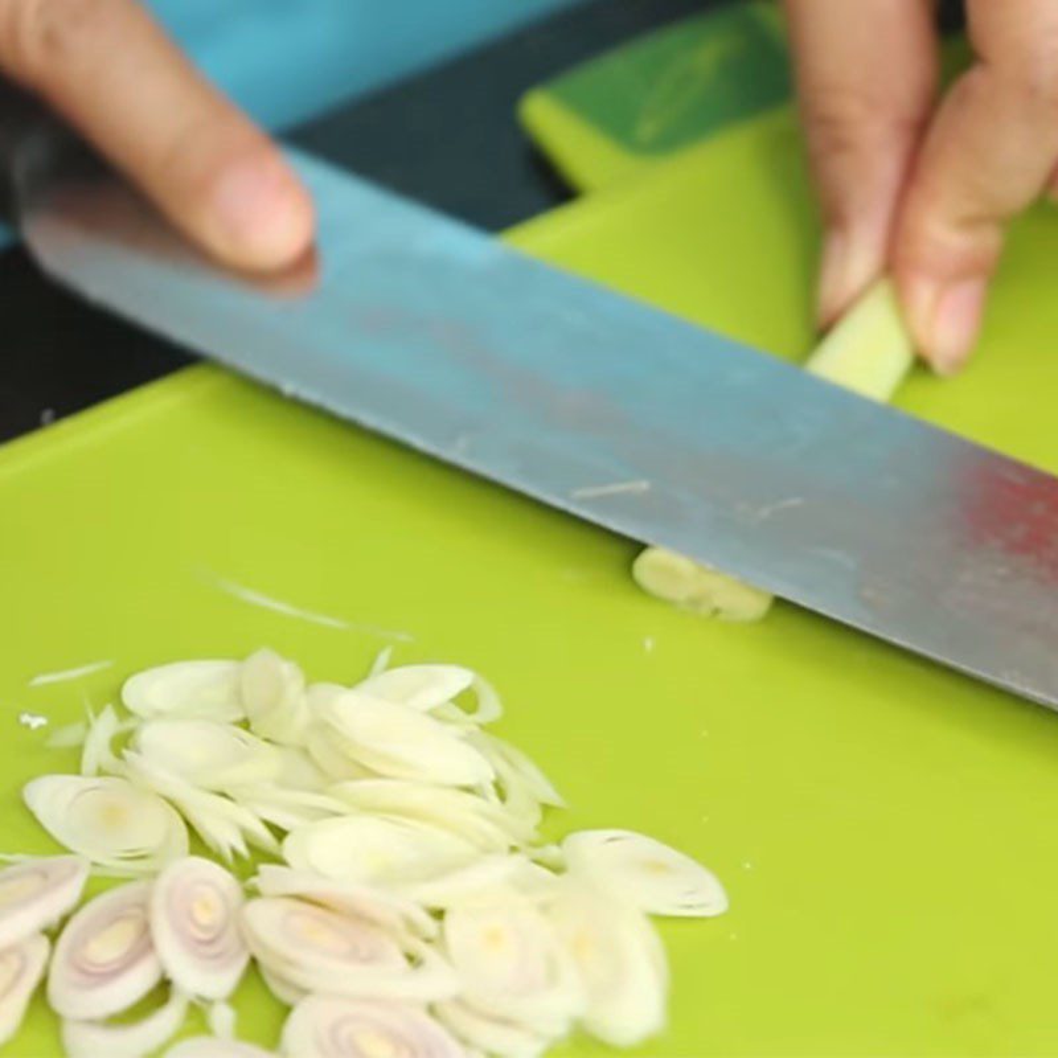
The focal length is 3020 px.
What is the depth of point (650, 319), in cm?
41.5
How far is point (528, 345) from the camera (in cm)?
41.0
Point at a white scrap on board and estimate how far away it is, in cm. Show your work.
Location: (304, 614)
Edges: (212, 579), (413, 640)
Span in pixels = sqrt((413 - 212)^2 + (640 - 579)^2) = 210 px
Real span: about 2.7 cm
Distance from the camera = focal length * real span / span in pixels = 3020 * 2.7 / 210 = 38.8 cm
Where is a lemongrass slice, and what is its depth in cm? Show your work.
Location: (340, 952)
Edges: (242, 923), (456, 989)
Span in pixels = sqrt((456 - 242)^2 + (989 - 923)^2) = 224 px
Real span: about 2.5 cm
Distance from the camera = focal length * real span / span in pixels = 3020 * 2.5 / 224 = 33.7 cm
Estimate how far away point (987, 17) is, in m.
0.413
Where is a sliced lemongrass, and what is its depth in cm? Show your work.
Location: (841, 364)
Edges: (685, 607), (897, 298)
Span in pixels = sqrt((897 - 685)^2 + (607 - 298)^2) = 375 px
Real span: about 5.1 cm
Distance from the camera = focal length * real span / span in pixels = 3020 * 5.1 / 375 = 41.1 cm
